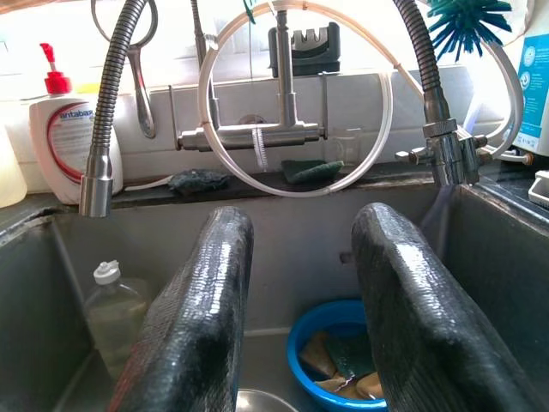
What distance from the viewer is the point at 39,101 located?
38.8 cm

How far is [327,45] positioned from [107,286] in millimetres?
397

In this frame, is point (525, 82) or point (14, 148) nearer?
point (525, 82)

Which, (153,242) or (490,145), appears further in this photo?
(153,242)

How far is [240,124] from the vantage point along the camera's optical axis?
1.479 feet

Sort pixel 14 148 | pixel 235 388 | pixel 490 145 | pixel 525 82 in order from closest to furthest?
pixel 235 388 < pixel 490 145 < pixel 525 82 < pixel 14 148

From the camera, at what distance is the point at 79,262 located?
446 millimetres

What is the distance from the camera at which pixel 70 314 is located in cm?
44.5

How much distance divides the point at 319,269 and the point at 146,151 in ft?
0.941

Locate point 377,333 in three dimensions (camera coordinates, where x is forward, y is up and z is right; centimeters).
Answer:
(7.9, -3.0, 2.3)

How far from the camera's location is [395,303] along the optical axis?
67 millimetres

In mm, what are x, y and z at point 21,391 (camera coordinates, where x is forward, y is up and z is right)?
(357, -202, -273)

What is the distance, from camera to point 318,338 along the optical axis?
1.450 feet

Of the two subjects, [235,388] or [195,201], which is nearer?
[235,388]

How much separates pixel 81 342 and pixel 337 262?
1.205 ft

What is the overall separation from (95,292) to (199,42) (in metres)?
0.316

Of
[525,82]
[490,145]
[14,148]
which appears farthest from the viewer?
[14,148]

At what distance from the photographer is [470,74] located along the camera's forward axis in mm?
420

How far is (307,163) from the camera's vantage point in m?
0.451

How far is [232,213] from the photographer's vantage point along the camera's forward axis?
0.093 m

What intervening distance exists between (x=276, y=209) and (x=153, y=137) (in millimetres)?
195

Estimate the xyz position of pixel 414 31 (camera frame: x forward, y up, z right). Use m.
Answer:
(0.258, 0.132, 0.105)

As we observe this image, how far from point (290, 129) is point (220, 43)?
126mm
